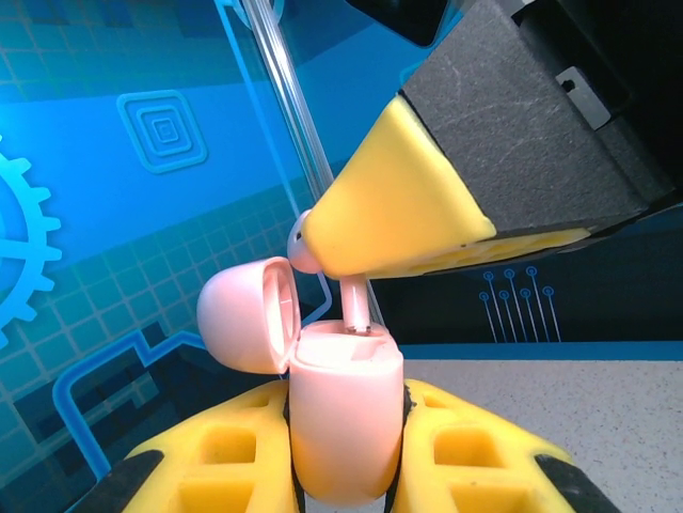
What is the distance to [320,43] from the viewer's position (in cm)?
74.9

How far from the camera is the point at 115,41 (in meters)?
0.57

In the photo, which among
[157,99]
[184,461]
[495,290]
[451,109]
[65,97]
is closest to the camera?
[184,461]

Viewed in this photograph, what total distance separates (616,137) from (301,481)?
0.319ft

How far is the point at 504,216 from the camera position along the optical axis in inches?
3.22

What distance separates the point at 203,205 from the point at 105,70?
0.22 m

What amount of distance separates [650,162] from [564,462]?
0.07 metres

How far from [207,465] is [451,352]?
0.79 m

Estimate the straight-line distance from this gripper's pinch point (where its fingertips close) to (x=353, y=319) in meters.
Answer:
0.02

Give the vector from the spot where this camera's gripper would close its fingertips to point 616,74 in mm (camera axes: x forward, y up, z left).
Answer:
(1, 76, -62)

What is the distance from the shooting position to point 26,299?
0.45m

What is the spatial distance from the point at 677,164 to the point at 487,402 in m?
0.60

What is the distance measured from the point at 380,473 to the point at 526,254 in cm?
7.6

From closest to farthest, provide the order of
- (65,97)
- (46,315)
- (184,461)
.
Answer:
(184,461) → (46,315) → (65,97)

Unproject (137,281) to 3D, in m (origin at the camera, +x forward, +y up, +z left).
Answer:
(0.549, -0.034, 0.271)

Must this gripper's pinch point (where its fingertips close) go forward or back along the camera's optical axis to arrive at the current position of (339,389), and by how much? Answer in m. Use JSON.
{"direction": "back", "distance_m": 0.028}

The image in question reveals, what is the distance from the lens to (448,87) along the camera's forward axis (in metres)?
0.09

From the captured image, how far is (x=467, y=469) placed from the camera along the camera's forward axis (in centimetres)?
6.2

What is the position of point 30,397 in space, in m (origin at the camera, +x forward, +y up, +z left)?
(0.440, -0.151, 0.333)

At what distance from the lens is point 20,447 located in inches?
16.86

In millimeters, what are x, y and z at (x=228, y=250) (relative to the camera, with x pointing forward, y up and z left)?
(669, 8, 181)

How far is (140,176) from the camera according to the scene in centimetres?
57.2

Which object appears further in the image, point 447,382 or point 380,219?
point 447,382

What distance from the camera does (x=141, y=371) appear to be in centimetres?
53.5

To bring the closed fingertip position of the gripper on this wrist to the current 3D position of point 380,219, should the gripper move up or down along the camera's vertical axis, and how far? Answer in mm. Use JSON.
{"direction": "up", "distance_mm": 42}

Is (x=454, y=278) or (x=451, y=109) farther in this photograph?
(x=454, y=278)

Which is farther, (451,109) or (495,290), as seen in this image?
(495,290)
